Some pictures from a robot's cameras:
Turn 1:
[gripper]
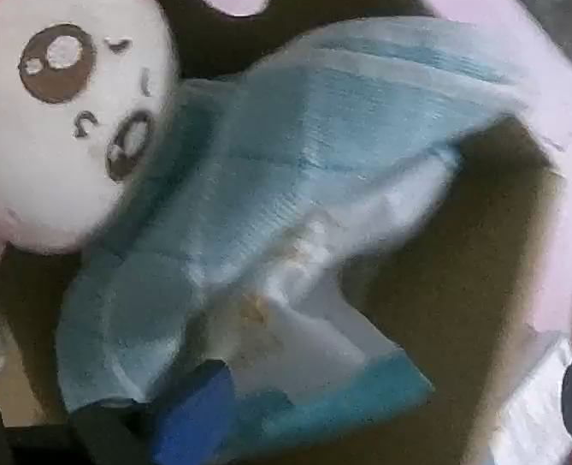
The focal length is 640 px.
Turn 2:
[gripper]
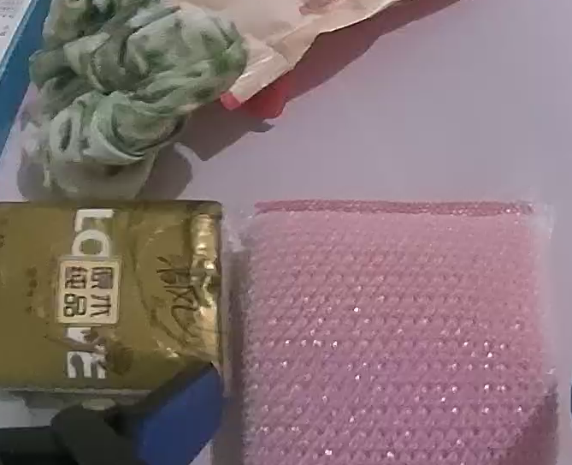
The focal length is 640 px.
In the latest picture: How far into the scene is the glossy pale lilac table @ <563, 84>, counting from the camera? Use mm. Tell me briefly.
The glossy pale lilac table @ <563, 84> sits about 200 mm away.
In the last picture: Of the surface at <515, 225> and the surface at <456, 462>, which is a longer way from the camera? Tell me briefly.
That's the surface at <515, 225>.
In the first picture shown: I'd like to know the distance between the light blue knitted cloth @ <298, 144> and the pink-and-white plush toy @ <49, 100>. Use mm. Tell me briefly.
I get 60 mm.
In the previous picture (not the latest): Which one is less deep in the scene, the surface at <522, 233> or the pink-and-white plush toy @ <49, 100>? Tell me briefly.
The pink-and-white plush toy @ <49, 100>, by the look of it.
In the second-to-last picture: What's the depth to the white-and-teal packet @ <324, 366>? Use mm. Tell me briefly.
Depth: 171 mm.
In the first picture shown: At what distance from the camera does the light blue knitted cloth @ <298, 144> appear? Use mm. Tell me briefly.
About 154 mm.
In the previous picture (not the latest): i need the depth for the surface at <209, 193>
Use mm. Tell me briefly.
I'd estimate 164 mm.
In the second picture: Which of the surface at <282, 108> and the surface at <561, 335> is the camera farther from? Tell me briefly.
It's the surface at <282, 108>.
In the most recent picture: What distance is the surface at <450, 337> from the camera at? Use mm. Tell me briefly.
Estimated at 154 mm.
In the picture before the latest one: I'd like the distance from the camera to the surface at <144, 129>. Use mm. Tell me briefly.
Approximately 158 mm.
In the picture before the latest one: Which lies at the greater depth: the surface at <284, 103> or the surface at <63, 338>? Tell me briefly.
I'd go with the surface at <63, 338>.
